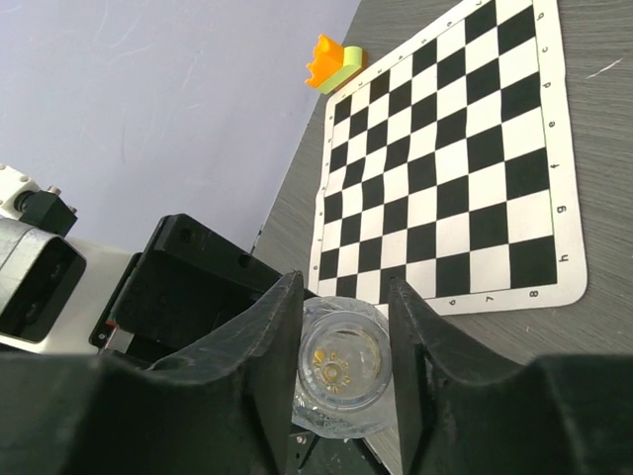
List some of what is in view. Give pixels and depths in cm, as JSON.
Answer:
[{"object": "white cap", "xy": [342, 364], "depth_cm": 14.6}]

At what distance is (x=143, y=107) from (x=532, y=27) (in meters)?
0.53

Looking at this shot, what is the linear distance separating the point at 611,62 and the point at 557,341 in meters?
0.21

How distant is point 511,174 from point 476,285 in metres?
0.10

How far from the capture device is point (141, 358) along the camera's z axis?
0.707ft

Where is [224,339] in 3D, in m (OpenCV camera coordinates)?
(-0.019, 0.022, 0.092)

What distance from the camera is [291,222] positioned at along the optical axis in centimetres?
63.0

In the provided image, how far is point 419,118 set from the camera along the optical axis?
1.498ft

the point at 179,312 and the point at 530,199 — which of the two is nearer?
the point at 179,312

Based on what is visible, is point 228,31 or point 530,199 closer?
point 530,199

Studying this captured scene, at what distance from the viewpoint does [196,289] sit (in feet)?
0.76

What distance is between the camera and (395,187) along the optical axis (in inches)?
18.06

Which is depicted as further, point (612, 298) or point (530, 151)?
point (530, 151)

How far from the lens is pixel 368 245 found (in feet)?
1.55

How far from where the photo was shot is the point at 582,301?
27.3 centimetres

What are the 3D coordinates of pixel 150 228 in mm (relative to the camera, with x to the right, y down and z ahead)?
(-263, -15, 709)

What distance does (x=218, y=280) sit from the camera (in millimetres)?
224

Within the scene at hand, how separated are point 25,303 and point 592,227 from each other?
0.32 m
